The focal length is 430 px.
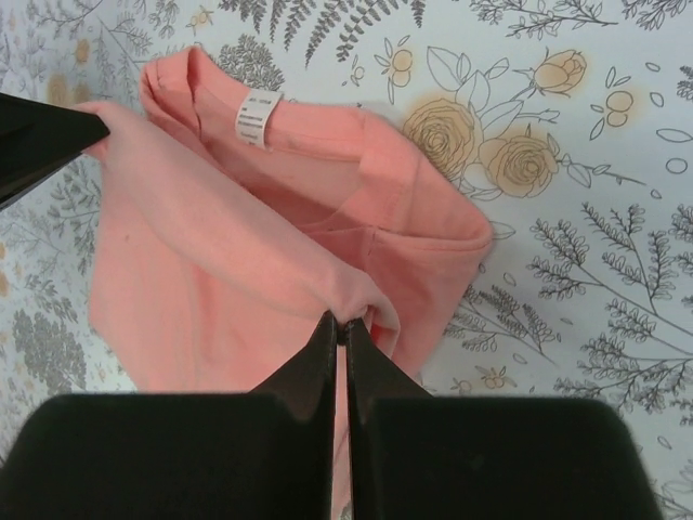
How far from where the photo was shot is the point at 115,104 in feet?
0.839

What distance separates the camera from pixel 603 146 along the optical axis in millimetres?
168

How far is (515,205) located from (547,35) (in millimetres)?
70

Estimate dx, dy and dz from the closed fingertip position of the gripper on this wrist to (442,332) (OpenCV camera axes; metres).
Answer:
(0.048, 0.014, 0.061)

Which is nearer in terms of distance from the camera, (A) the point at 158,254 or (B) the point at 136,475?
(B) the point at 136,475

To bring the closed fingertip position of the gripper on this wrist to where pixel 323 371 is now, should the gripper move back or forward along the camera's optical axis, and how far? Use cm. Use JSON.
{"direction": "back", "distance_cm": 5.8}

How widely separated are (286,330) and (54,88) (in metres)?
0.337

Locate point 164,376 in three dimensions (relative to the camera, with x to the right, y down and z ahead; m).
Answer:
(-0.125, 0.076, 0.289)

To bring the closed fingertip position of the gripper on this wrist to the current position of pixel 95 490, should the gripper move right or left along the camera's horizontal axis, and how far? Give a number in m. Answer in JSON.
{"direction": "left", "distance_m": 0.016}

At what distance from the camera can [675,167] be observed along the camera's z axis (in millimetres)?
157

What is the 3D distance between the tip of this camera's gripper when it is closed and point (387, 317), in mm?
22

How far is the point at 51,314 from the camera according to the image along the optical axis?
42.5cm

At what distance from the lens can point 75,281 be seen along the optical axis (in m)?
0.394

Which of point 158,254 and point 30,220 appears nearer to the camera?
point 158,254

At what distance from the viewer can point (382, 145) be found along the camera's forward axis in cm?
20.6

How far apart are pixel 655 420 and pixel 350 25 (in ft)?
0.752

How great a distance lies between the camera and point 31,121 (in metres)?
0.227

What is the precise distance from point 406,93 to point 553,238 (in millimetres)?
98

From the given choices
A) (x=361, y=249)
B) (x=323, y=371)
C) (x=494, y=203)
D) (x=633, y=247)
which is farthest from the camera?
(x=361, y=249)

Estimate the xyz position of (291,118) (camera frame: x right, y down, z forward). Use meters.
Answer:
(-0.031, -0.082, 0.237)

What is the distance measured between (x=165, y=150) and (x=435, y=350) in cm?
17.7

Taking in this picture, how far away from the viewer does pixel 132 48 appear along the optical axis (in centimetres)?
31.4

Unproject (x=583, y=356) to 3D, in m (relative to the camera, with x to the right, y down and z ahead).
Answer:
(0.101, 0.039, 0.180)

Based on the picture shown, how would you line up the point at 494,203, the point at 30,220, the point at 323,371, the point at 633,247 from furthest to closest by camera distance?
1. the point at 30,220
2. the point at 494,203
3. the point at 633,247
4. the point at 323,371

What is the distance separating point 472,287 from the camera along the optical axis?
202 millimetres

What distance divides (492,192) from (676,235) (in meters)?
0.071

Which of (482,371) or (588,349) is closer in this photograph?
(588,349)
